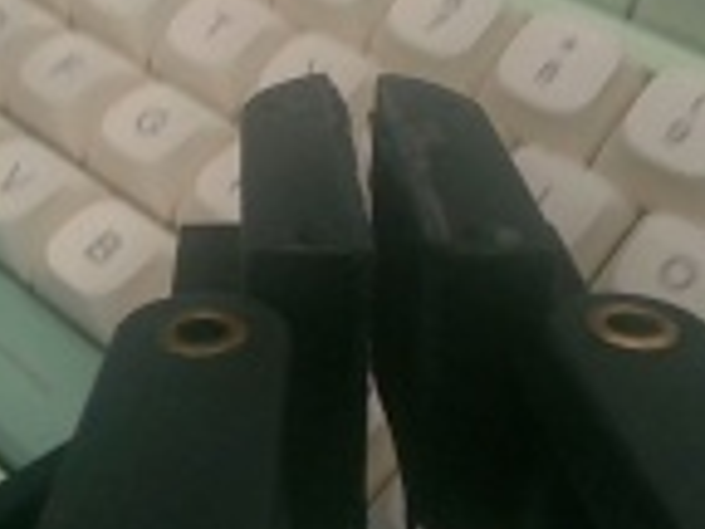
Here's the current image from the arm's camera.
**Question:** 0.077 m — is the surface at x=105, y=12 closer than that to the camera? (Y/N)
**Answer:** N

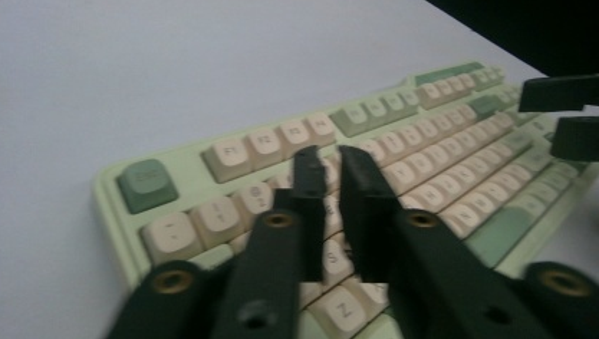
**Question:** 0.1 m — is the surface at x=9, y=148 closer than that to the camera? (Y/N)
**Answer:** N

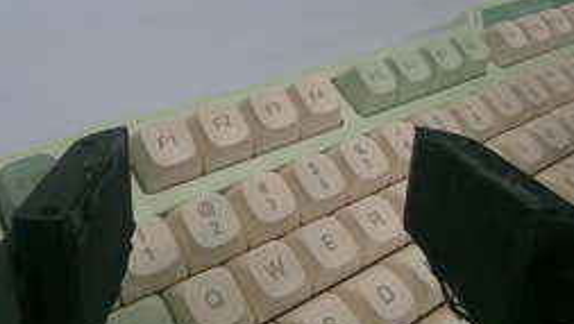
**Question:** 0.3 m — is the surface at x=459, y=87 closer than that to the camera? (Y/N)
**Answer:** Y

